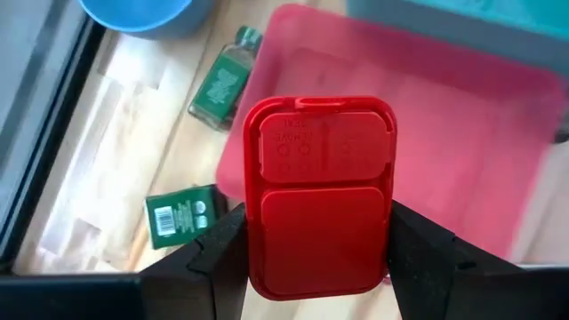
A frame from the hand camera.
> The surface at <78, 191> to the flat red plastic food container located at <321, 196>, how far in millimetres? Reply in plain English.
Looks like 385 mm.
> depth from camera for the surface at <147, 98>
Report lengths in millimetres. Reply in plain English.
Estimated at 347 mm.
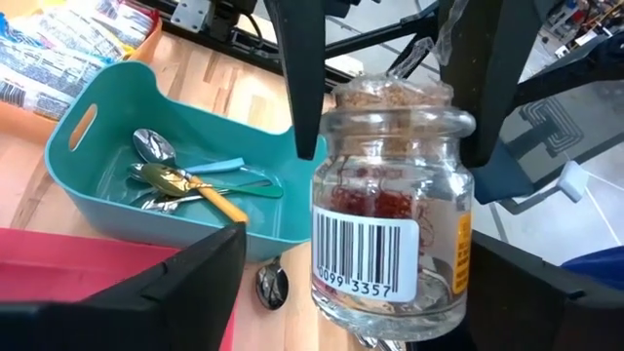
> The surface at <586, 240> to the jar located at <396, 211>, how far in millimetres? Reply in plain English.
Looks like 3390 mm.
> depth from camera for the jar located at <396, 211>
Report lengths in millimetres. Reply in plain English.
Estimated at 65 mm.
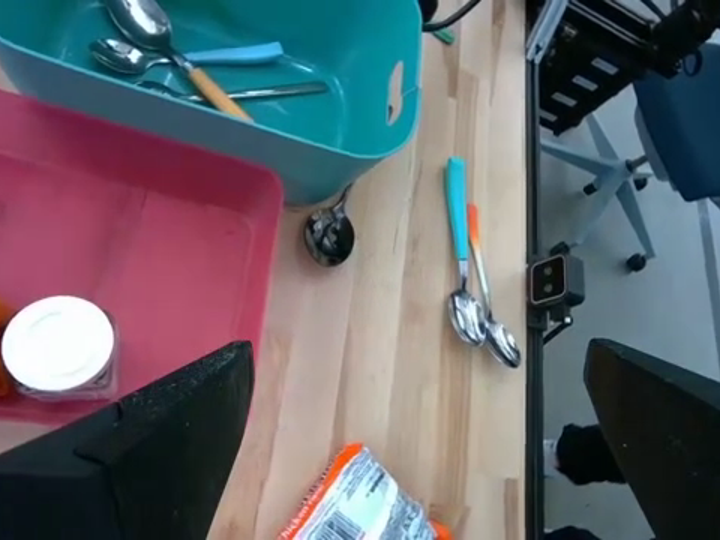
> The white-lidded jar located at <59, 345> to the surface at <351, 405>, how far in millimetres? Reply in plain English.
Looks like 220 mm.
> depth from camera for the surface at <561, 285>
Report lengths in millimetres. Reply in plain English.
Estimated at 448 mm.
